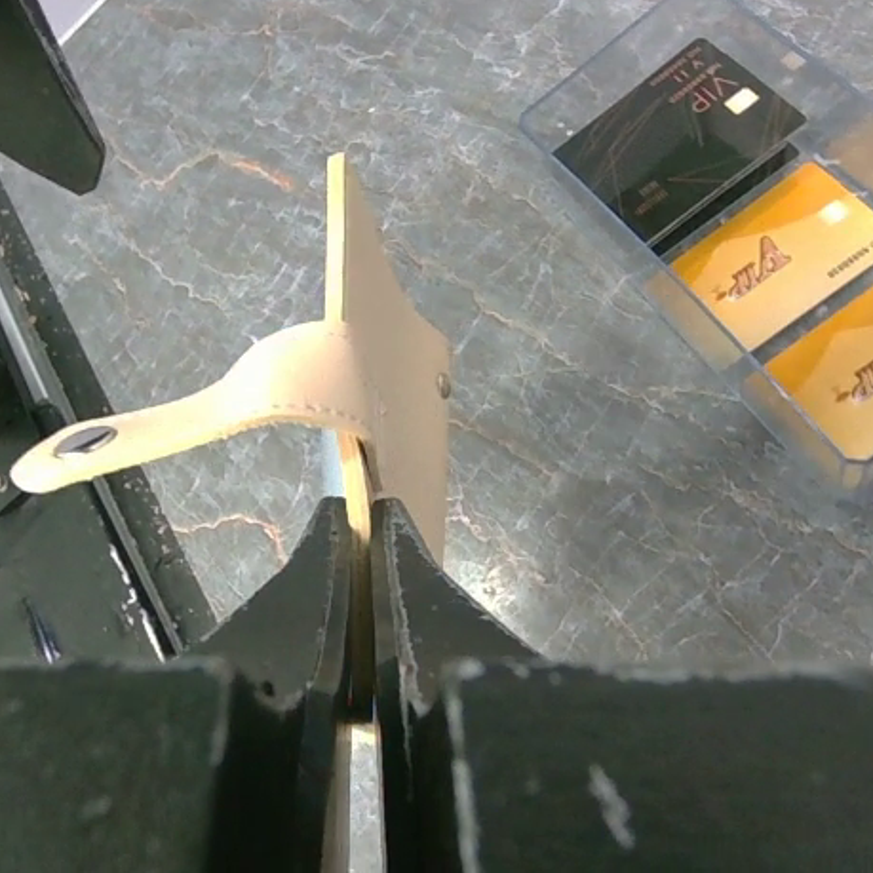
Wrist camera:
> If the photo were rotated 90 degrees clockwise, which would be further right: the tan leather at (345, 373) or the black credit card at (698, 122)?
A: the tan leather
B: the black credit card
B: the black credit card
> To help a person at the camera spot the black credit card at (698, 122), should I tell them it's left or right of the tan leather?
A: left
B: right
B: right
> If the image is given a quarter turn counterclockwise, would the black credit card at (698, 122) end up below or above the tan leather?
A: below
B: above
B: above
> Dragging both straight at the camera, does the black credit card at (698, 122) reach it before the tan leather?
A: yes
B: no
B: no
